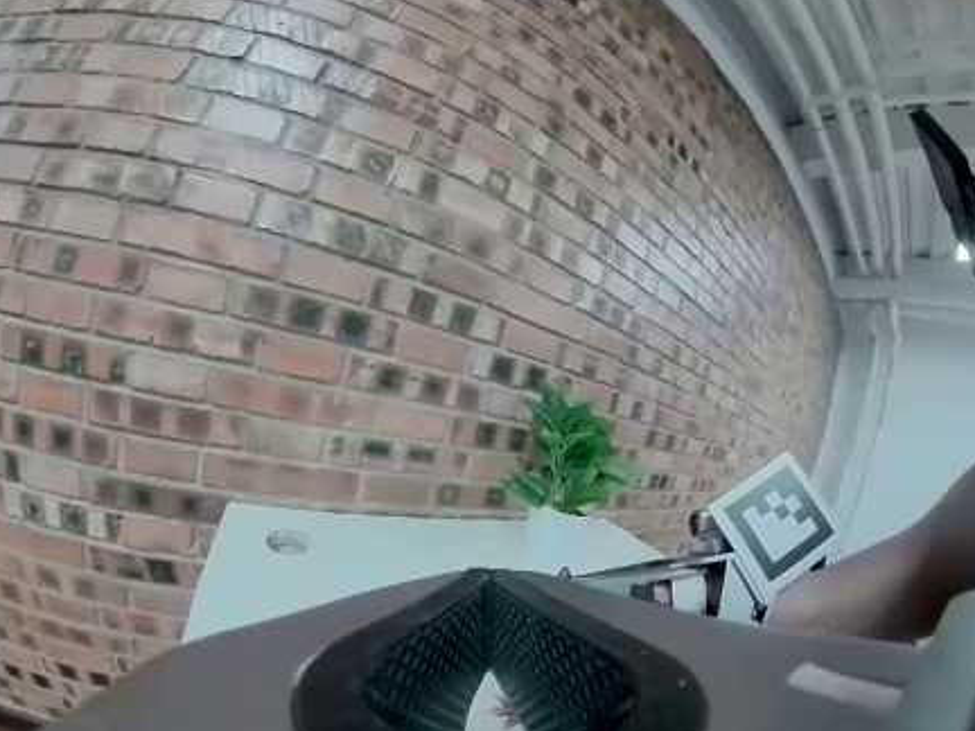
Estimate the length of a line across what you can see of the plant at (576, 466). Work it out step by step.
Real size ≈ 17.0 cm
Opposite edges: (562, 511), (595, 410)
Size in pixels = sqrt((595 - 562)^2 + (511 - 410)^2) = 106 px
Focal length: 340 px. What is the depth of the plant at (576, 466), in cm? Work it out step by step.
Depth = focal length * real size / size in pixels = 340 * 17.0 / 106 = 54.5 cm
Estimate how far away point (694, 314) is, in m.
0.835
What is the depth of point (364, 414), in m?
0.491
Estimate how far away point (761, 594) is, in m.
0.142
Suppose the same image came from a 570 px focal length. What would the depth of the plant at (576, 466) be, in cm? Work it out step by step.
Depth = focal length * real size / size in pixels = 570 * 17.0 / 106 = 91.4 cm
